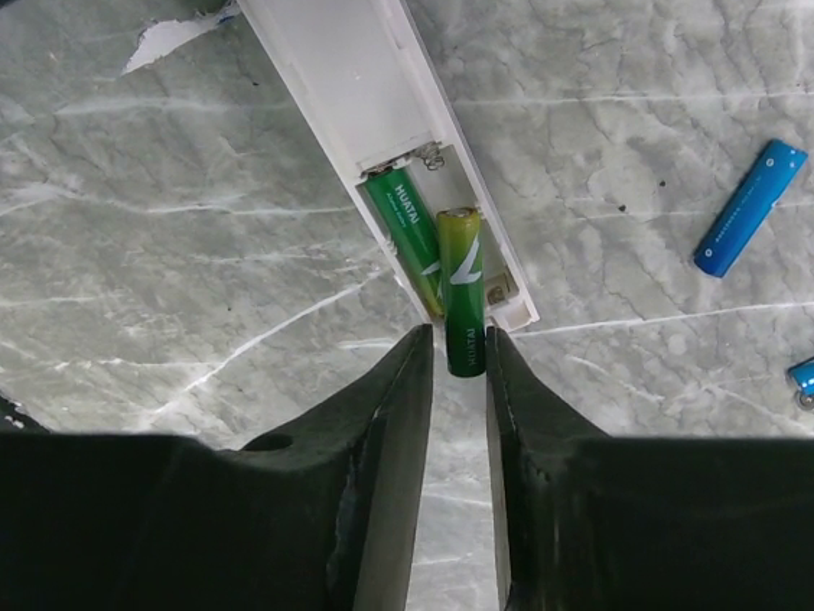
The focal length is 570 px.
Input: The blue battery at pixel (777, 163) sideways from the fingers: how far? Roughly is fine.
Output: Right by 4 inches.
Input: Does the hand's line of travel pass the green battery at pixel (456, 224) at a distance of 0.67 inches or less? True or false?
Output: False.
